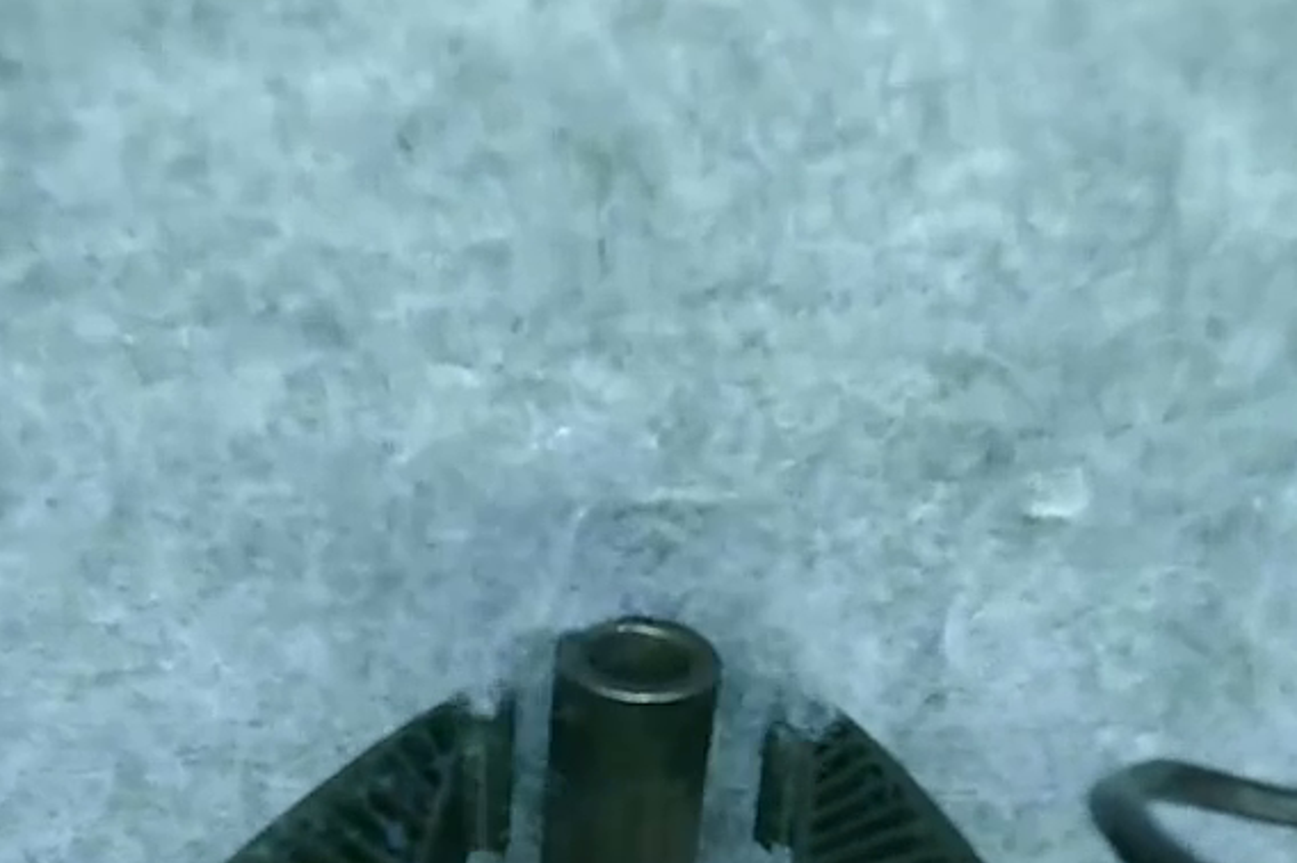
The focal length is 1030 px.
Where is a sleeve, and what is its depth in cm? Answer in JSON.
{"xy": [624, 752], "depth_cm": 10.8}
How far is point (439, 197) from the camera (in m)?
0.10
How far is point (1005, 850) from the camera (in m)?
0.13
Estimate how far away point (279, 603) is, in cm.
11.9
